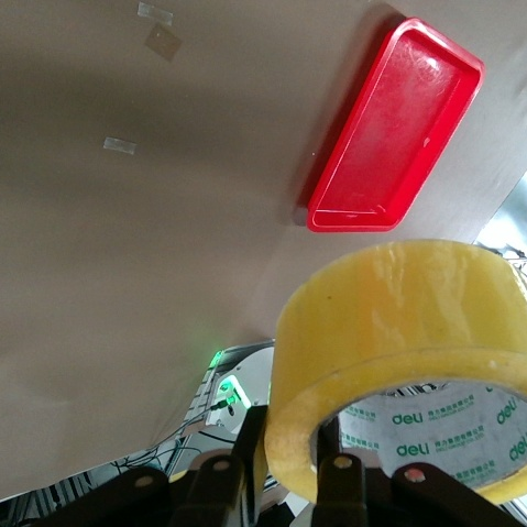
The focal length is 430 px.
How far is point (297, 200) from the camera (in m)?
0.677
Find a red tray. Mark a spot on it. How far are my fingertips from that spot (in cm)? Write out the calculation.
Where the fingertips would meet: pixel (293, 429), depth ~ 16.4 cm
Red tray: pixel (423, 81), depth ~ 67.9 cm
Ahead = object depth - fingertip depth = 67.9 - 16.4 = 51.5 cm
Right of the fingertips ~ 17.4 cm
Down from the fingertips ~ -36.1 cm
Total distance = sqrt(ahead**2 + right**2 + down**2) = sqrt(51.5**2 + 17.4**2 + (-36.1)**2) = 65.3 cm
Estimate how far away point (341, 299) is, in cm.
13.1
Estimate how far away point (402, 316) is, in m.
0.118
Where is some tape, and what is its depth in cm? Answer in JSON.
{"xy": [423, 341], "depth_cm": 11.1}
